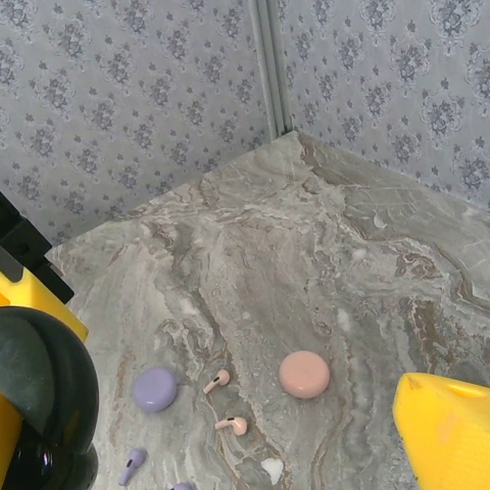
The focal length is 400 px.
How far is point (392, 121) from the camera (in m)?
0.618
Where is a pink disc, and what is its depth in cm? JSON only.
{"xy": [304, 374], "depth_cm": 39.3}
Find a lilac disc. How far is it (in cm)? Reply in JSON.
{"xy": [154, 389], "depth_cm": 42.5}
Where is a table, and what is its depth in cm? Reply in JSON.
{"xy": [364, 265], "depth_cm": 50.4}
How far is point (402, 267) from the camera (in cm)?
48.6
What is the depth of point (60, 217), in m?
0.776
